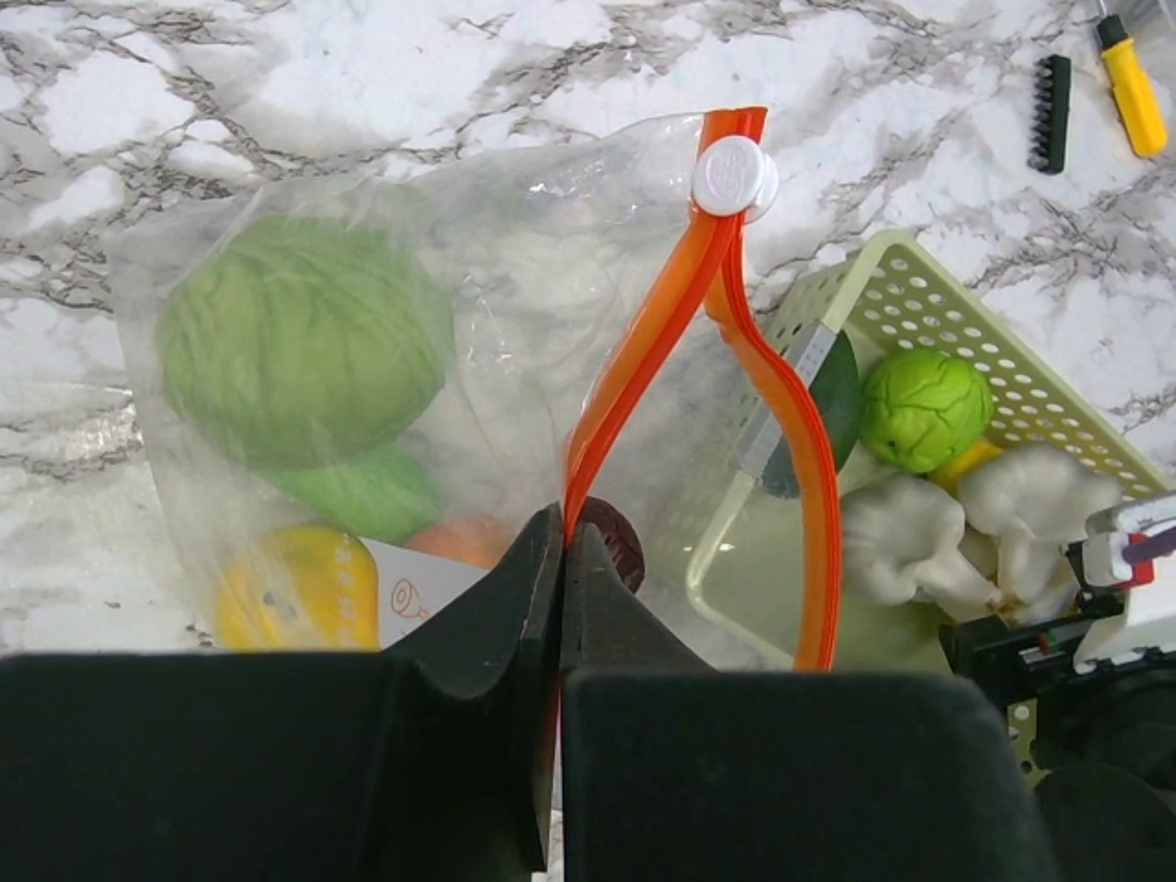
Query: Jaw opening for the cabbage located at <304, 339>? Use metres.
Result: 0.117 m.
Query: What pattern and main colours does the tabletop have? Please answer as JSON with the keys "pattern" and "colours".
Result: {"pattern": "marbled", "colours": ["white", "grey"]}
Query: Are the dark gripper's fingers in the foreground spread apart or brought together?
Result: The gripper's fingers are closed, with their tips together.
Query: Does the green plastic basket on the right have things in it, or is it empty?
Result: It has several things in it, including a round green cabbage-like item and pale mushroom-like pieces.
